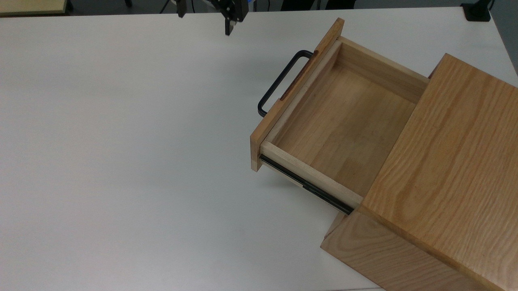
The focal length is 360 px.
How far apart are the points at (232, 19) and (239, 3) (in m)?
0.046
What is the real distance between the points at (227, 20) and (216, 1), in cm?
4.3
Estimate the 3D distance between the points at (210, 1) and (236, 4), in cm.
4.5
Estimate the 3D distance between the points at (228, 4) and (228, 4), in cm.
0.2
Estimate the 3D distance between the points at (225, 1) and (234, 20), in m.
0.042
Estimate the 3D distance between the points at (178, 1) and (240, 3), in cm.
12.6
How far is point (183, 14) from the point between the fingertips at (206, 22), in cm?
4.4
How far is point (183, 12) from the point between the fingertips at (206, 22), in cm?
4.4
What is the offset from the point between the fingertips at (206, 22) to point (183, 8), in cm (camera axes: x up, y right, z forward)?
2.1, -4.0, -0.9
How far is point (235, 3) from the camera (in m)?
0.572
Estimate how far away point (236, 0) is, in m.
0.567
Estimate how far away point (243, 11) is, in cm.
60.1
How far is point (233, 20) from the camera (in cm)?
61.2
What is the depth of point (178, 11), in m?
0.644
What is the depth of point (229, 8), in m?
0.613
